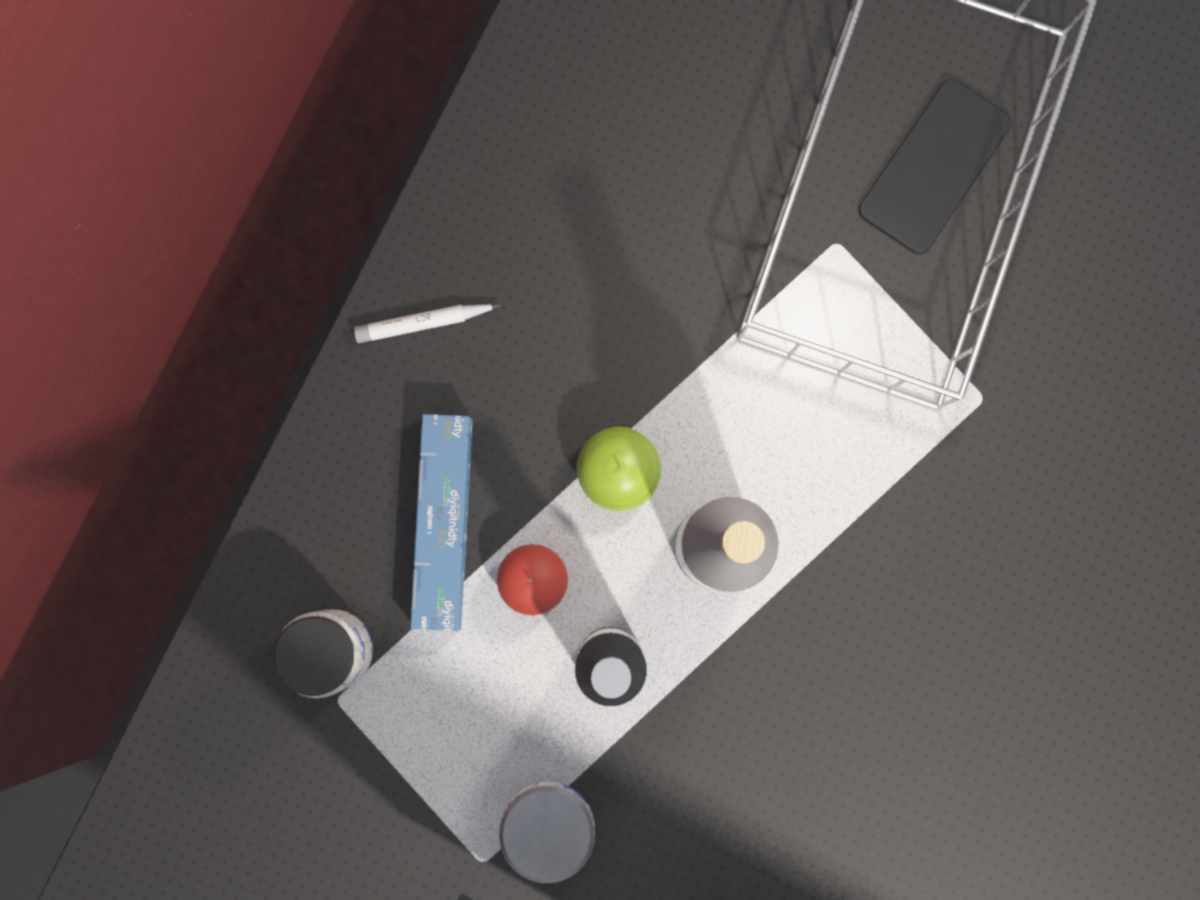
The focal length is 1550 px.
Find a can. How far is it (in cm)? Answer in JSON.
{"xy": [547, 832], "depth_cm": 137.1}
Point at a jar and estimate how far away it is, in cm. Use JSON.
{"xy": [322, 653], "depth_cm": 131.8}
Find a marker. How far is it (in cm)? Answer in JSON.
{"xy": [419, 322], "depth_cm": 142.5}
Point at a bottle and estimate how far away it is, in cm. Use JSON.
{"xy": [610, 667], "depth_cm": 118.7}
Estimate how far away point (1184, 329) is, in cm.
143.7
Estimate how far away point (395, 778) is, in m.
1.410
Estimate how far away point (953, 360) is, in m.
1.427
